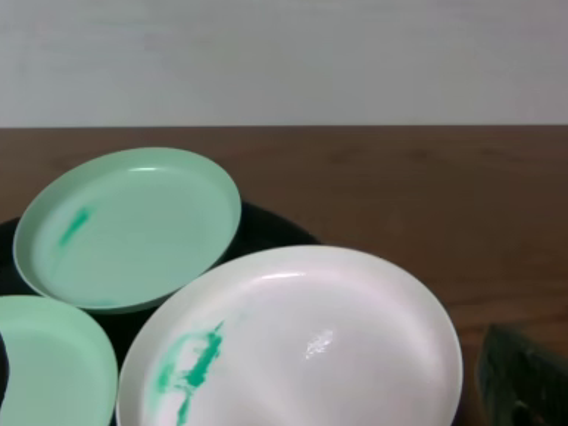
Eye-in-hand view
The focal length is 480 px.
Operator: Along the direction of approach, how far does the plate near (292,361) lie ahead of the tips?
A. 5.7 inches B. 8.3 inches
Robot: A
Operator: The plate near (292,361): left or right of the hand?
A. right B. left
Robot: A
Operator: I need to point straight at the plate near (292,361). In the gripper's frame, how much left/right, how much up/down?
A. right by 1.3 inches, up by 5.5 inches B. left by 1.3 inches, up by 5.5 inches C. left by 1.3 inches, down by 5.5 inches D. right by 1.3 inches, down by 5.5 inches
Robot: D
